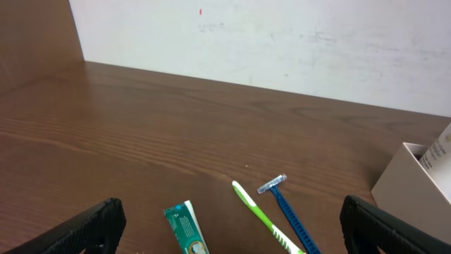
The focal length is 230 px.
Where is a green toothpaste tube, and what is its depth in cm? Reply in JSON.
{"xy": [180, 215], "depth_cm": 26.4}
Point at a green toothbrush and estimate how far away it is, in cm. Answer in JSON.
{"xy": [287, 243], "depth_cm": 24.5}
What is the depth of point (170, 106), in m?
0.494
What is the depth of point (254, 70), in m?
0.588
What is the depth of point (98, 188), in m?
0.299
